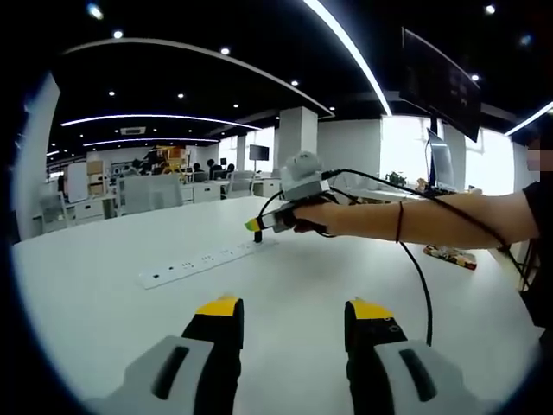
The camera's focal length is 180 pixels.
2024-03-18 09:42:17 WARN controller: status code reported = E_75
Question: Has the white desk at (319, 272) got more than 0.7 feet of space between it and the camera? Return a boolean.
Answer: True

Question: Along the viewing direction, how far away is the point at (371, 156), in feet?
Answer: The depth is 13.8 feet.

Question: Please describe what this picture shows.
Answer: The picture shows a person's arm holding a cabled handheld device against a white power strip on a white table in an office, with two gripper fingers visible in the foreground.

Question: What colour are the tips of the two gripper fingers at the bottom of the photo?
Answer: The tips of the gripper fingers are yellow.

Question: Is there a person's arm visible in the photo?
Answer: Yes, there is.

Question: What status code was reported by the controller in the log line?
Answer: The reported status code was E_75.

